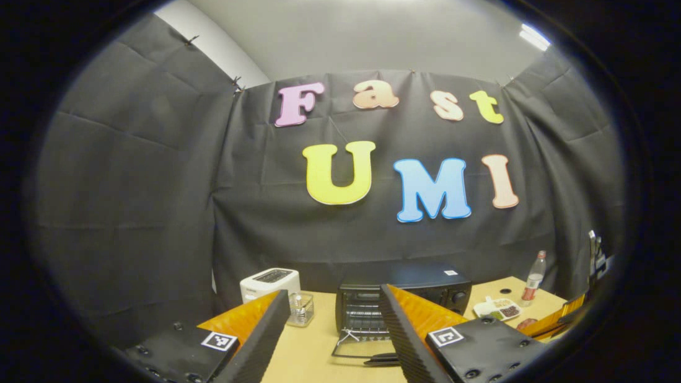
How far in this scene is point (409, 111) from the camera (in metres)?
1.010

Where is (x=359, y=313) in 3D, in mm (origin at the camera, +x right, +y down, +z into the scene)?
(71, 451, 534)

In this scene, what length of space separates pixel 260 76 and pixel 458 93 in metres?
2.472

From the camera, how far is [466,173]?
33.70 inches

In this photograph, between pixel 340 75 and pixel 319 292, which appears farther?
pixel 340 75

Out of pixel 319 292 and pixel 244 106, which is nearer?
pixel 319 292

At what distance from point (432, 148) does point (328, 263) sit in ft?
2.699

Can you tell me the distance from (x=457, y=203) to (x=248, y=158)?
1.122 metres

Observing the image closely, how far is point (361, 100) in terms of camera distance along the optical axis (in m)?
1.085

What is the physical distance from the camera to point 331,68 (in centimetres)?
229.4

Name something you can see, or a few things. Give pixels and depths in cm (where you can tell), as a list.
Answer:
- black electric oven (426, 280): 45.2 cm
- white toaster (269, 282): 54.6 cm
- small glass jar (301, 309)

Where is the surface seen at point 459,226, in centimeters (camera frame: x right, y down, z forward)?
(55.8, 17.8, 79.3)

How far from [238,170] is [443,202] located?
107.4 centimetres

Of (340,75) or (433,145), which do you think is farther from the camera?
(340,75)

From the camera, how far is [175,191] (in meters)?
0.672

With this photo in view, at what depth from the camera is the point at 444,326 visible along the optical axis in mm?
70

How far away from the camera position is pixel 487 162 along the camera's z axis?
2.787 feet

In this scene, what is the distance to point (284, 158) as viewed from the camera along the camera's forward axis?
1.010 m
